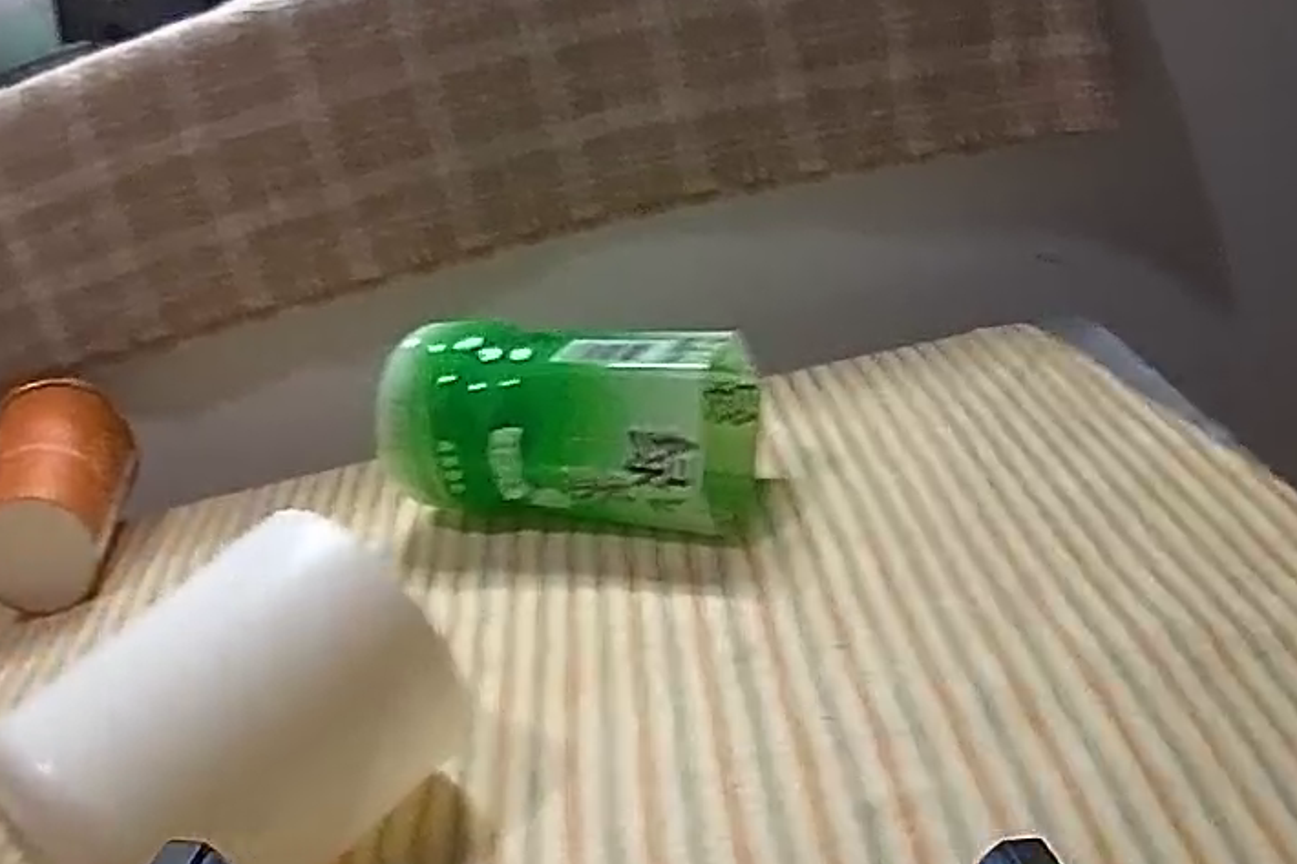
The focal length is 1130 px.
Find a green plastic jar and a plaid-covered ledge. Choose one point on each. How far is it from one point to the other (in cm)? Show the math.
Green plastic jar: at (583, 432), depth ≈ 33.7 cm
Plaid-covered ledge: at (446, 72), depth ≈ 41.8 cm
Difference across the image ≈ 16.6 cm
Depth difference = 41.8 - 33.7 = 8.1 cm
Straight-line distance = sqrt(difference across the image^2 + depth difference^2) = sqrt(16.6^2 + 8.1^2) = 18.5 cm
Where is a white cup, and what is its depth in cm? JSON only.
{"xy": [227, 693], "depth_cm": 21.6}
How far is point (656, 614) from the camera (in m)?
0.320
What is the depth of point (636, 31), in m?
0.417
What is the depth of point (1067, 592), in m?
0.284
